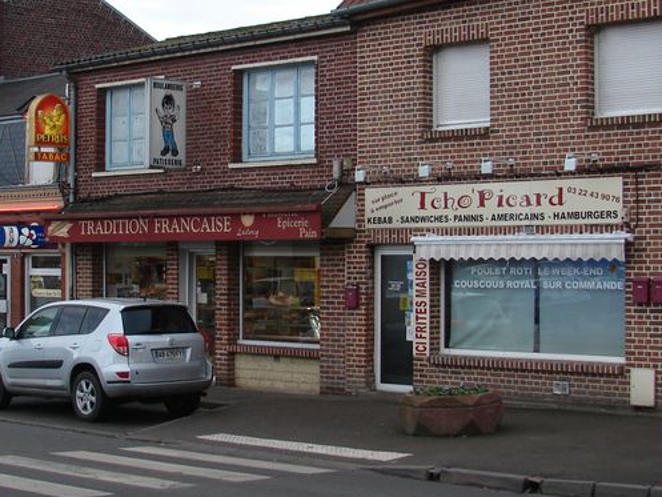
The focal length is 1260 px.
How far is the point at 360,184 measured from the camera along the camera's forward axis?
63.7ft

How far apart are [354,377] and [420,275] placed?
81.7 inches

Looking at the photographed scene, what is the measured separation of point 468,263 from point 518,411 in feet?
7.70

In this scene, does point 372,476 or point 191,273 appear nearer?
point 372,476

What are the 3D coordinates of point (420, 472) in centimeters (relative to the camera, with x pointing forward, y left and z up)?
(1304, -91, -229)

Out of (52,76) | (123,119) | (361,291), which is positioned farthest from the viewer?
(52,76)

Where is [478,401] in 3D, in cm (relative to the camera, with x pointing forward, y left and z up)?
(1518, -175, -182)

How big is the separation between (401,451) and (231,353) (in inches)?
300

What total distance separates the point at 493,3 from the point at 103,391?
7707 mm

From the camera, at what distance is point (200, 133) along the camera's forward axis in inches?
867

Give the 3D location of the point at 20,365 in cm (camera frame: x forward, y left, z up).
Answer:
(1858, 464, -175)

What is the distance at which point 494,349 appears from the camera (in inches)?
715

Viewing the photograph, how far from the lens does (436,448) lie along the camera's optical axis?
47.2 feet

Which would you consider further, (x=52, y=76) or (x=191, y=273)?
(x=52, y=76)

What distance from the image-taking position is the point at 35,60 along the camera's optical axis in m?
32.6

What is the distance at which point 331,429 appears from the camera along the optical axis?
16.4 m

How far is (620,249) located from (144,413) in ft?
24.0

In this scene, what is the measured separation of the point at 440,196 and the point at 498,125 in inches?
53.7

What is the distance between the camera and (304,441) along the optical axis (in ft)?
51.0

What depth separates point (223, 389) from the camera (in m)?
21.4

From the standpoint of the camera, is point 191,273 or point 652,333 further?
point 191,273

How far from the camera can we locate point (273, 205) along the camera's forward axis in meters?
19.5

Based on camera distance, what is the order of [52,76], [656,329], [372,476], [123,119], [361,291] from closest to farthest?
[372,476], [656,329], [361,291], [123,119], [52,76]
